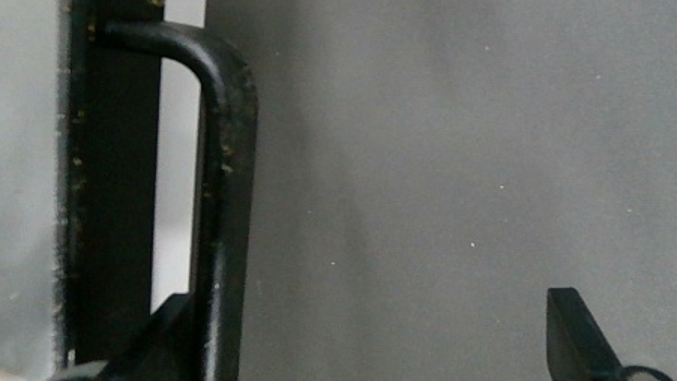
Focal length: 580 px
Operator: Where do I need to move, side to side and up and down, to be pointing at the black handle bar at (224, 192)? Spell it out.
Robot: one inch left / two inches up
